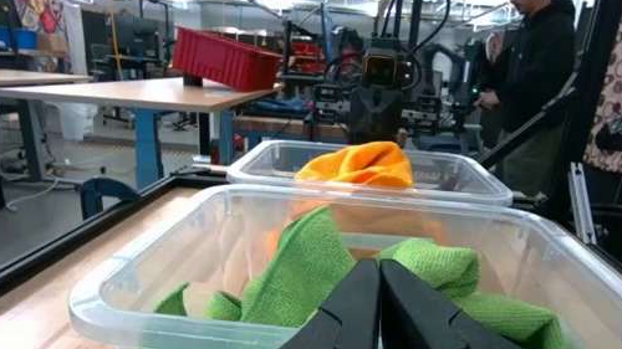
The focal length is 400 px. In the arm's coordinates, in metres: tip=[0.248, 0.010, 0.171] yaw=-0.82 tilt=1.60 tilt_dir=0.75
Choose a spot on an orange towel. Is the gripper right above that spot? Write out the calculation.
Orange towel: at (332, 167)
Going straight down, the gripper lands: below the picture
Offset right in the picture ≈ -0.022 m
Offset up in the picture ≈ 0.291 m
Picture right, in the arm's axes = (cos(yaw), sin(yaw)) = (cos(-0.82), sin(-0.82)) = (0.682, -0.731)
Picture up, in the arm's axes = (-sin(yaw), cos(yaw)) = (0.731, 0.682)
Move = offset right · picture right + offset up · picture up = -0.022 · (0.682, -0.731) + 0.291 · (0.731, 0.682) = (0.198, 0.215) m
Target = tip + move = (0.248, 0.010) + (0.198, 0.215) = (0.446, 0.225) m
Distance to move = √(0.198² + 0.215²) = 0.292 m
Lined up (within 0.02 m)? 0.292 ≥ 0.02, so no
